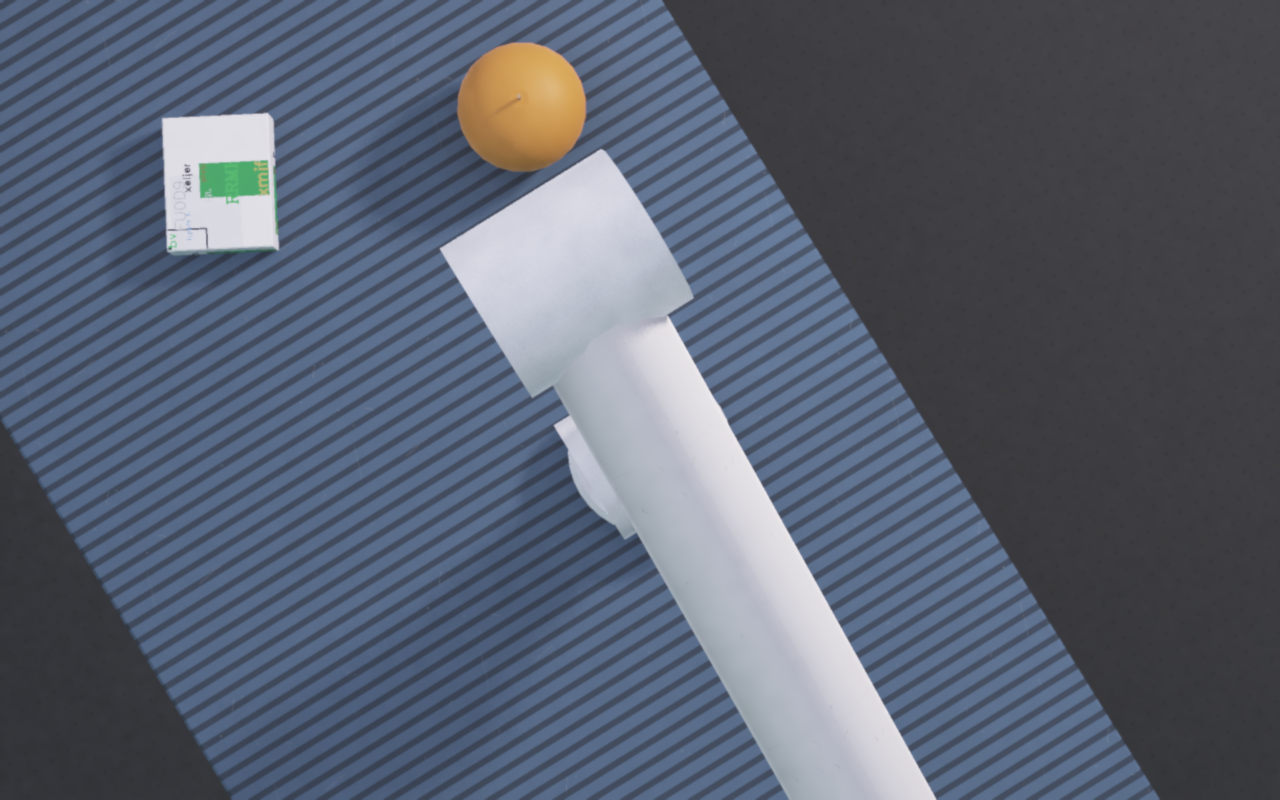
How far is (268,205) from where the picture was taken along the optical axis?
192.6 centimetres

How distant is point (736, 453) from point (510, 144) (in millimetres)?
551

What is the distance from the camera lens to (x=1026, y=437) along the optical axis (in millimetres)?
2603

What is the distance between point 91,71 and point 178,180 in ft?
0.33

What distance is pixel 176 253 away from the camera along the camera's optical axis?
1939 millimetres

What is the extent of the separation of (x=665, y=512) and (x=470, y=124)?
58.2 centimetres

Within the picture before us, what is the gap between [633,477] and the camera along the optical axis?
4.498ft

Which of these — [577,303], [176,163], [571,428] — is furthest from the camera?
[176,163]

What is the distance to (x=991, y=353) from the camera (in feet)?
8.55

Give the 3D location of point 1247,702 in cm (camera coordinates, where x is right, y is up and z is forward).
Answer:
(52.9, -26.3, 259.2)

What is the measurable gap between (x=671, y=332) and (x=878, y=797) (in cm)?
24.6

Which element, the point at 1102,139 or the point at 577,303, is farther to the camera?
the point at 1102,139

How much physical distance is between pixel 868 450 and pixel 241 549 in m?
0.41

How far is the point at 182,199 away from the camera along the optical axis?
1.93 meters

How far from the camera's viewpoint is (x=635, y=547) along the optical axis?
1943 millimetres

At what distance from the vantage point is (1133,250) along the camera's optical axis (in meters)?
2.61

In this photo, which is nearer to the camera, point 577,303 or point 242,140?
point 577,303

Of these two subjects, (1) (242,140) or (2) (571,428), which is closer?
(2) (571,428)

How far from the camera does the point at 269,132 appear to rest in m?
1.93

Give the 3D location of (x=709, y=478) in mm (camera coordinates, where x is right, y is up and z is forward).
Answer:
(32, -36, 1371)

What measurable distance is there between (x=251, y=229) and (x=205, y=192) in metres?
0.04

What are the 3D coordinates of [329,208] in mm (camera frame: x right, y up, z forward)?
(-204, 126, 1954)

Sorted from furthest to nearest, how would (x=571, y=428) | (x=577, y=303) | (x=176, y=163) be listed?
1. (x=176, y=163)
2. (x=571, y=428)
3. (x=577, y=303)
